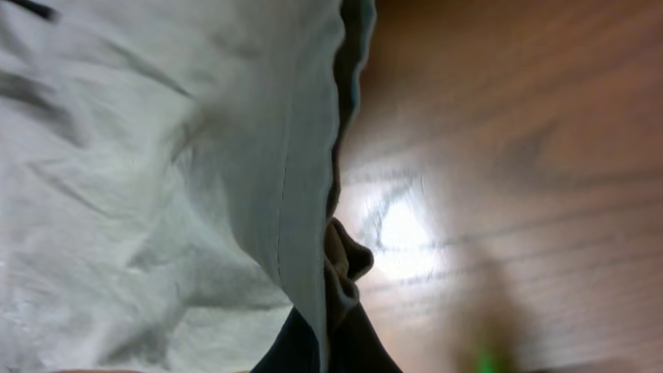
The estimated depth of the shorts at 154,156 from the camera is 228 millimetres.
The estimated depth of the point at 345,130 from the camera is 194 millimetres.
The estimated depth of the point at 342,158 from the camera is 201 millimetres.
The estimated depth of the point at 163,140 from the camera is 222 millimetres.
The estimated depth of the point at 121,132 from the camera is 226 millimetres.
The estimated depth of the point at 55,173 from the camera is 253 millimetres.
